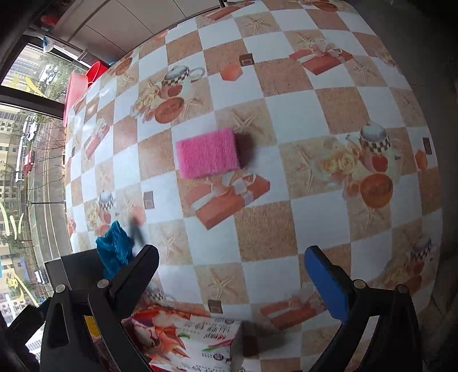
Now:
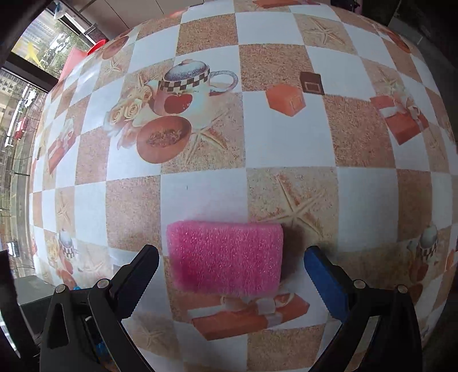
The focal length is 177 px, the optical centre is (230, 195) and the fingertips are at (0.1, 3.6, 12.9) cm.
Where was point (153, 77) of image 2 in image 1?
[157, 80]
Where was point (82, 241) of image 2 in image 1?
[120, 188]
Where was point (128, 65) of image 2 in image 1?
[138, 76]
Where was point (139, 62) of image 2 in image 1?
[146, 73]
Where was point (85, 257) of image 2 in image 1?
[122, 200]
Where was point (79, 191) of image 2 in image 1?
[116, 157]
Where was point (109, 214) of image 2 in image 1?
[141, 160]
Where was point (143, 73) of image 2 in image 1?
[150, 79]
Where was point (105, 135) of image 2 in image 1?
[133, 118]
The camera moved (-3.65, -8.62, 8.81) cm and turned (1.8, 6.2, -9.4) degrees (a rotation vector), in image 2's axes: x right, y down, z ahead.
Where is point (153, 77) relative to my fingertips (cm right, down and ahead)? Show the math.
In image 1: (157, 80)
Lens distortion: too large to triangulate
Depth ≈ 13.5 cm
Right of the camera ≈ -7.7 cm
Down from the camera ≈ -11.8 cm
From the fingertips = (right, down, depth) - fingertips = (-7.7, -11.8, 13.5) - (0.1, 3.6, 12.9) = (-7.8, -15.4, 0.6) cm
Would closing now pinch that exact spot? no
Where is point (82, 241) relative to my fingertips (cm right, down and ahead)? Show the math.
In image 1: (120, 188)
Lens distortion: too large to triangulate
Depth ≈ 14.1 cm
Right of the camera ≈ -16.7 cm
Down from the camera ≈ 5.1 cm
From the fingertips = (right, down, depth) - fingertips = (-16.7, 5.1, 14.1) - (0.1, 3.6, 12.9) = (-16.8, 1.5, 1.2) cm
Would closing now pinch that exact spot? no
